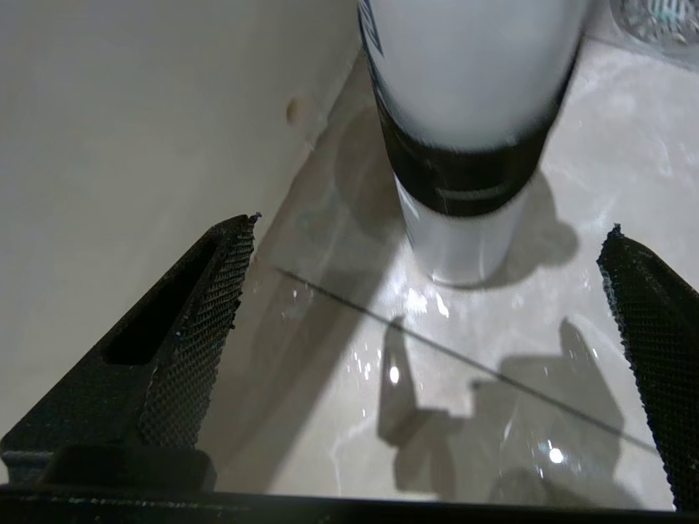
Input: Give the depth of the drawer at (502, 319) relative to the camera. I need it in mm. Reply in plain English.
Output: I don't see the drawer anywhere in the frame.
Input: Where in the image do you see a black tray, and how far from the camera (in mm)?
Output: I can't find the black tray in this picture.
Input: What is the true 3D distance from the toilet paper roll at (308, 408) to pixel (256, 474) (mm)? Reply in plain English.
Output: This image doesn't seem to have a toilet paper roll in it.
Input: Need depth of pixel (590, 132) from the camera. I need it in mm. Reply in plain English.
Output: I'd say 307mm.
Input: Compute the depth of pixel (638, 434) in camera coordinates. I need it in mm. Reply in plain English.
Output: The depth is 261mm.
